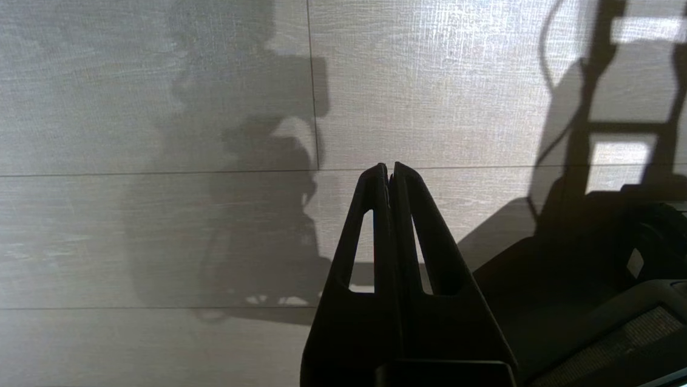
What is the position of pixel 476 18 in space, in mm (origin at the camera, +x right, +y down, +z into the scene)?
(129, -170, 377)

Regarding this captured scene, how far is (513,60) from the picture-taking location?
1.282 feet

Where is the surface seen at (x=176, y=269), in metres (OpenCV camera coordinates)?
(-0.216, 0.098, 0.520)

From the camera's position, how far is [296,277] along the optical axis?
0.51 meters

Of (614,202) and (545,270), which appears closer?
(614,202)

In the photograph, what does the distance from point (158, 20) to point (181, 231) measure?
241 mm

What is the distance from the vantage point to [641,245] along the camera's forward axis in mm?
405

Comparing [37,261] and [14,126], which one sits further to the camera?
[37,261]

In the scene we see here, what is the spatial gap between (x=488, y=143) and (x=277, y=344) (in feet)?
1.30

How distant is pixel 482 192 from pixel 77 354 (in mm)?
626

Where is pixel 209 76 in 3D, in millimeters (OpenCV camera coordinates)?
(-138, -122, 415)

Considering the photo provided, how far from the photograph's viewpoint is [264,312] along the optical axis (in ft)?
1.78

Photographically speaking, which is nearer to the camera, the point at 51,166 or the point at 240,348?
the point at 51,166

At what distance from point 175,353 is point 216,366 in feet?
0.20

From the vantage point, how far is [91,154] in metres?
0.46

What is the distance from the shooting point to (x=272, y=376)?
0.59 meters

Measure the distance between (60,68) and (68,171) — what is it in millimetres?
120

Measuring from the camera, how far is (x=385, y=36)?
0.39 m

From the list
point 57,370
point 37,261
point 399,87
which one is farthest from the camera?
point 57,370

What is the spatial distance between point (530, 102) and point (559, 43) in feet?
0.20

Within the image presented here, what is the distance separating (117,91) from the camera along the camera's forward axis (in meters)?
0.43

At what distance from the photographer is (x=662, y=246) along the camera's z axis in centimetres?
37.9

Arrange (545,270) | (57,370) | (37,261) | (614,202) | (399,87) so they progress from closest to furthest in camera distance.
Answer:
(399,87) < (614,202) < (545,270) < (37,261) < (57,370)
